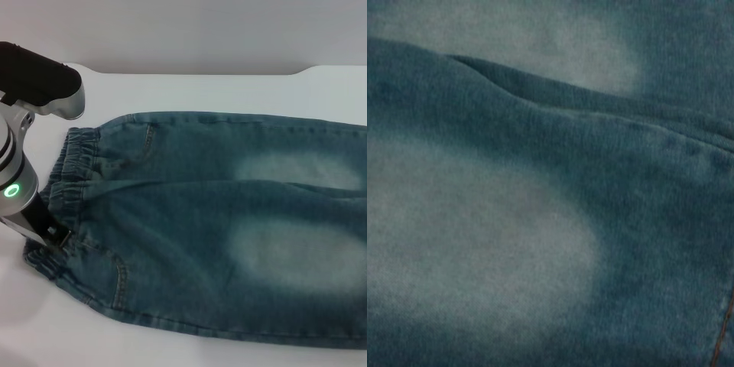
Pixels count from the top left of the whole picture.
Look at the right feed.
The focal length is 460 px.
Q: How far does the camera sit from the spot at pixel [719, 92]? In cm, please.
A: Close to 27.4 centimetres.
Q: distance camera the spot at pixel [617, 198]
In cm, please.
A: Somewhere near 24.8 centimetres.
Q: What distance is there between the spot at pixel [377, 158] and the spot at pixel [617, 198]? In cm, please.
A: About 13.3 centimetres.
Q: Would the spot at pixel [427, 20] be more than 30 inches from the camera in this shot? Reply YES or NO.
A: NO
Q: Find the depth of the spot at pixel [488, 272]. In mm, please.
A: Roughly 239 millimetres from the viewpoint.
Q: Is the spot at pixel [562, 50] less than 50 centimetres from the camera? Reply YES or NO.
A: YES
